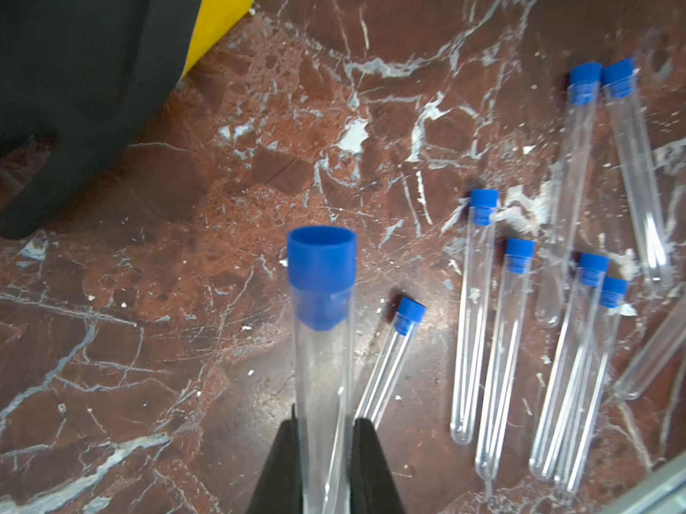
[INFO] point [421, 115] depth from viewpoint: 19.6 cm
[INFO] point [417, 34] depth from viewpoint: 18.8 cm
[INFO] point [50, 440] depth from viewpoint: 16.6 cm
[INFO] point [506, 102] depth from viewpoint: 20.9 cm
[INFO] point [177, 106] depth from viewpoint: 16.1 cm
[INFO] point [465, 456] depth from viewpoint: 24.0 cm
